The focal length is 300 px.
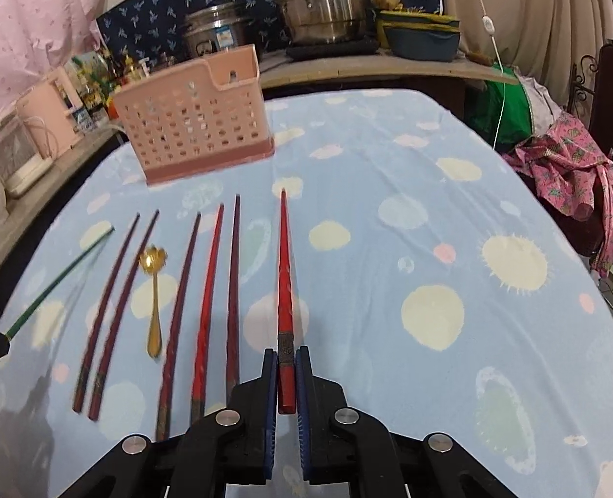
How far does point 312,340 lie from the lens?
18.4 cm

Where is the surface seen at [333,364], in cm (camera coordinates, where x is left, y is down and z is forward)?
(-1.7, 6.8, 17.1)

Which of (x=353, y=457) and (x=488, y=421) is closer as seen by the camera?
(x=353, y=457)

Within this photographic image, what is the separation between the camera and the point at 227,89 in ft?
1.008

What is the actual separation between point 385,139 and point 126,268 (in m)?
0.338

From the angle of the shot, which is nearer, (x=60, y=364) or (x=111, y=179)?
(x=60, y=364)

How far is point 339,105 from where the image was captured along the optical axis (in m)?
0.489

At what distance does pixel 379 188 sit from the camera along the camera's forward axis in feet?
0.943

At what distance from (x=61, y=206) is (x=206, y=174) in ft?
1.221

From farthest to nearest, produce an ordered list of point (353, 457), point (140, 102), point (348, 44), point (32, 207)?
1. point (348, 44)
2. point (32, 207)
3. point (140, 102)
4. point (353, 457)

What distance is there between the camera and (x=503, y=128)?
28.80 inches

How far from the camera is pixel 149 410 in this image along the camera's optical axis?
6.23 inches

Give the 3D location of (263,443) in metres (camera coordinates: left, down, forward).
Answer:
(0.010, 0.046, 0.062)

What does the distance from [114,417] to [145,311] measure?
0.093 m

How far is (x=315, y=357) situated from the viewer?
17.6 centimetres

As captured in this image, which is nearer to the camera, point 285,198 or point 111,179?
point 285,198

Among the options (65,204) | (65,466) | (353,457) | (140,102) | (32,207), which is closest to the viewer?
(353,457)

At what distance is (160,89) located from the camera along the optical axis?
0.288 m

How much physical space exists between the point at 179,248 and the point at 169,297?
0.188 ft

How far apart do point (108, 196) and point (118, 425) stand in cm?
35.8

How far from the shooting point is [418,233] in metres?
0.237

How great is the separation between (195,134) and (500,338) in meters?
0.373

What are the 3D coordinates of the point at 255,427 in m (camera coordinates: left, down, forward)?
(0.013, 0.046, 0.067)
